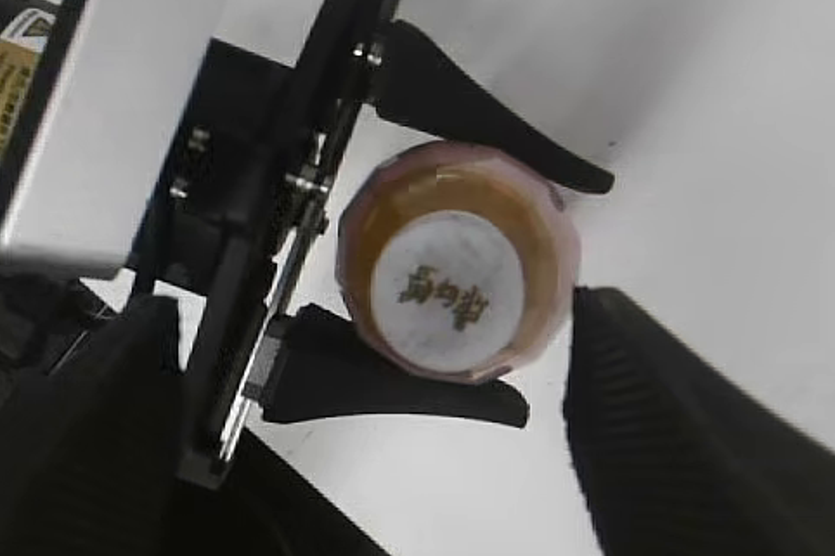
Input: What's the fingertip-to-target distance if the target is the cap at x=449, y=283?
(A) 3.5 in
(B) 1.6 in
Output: B
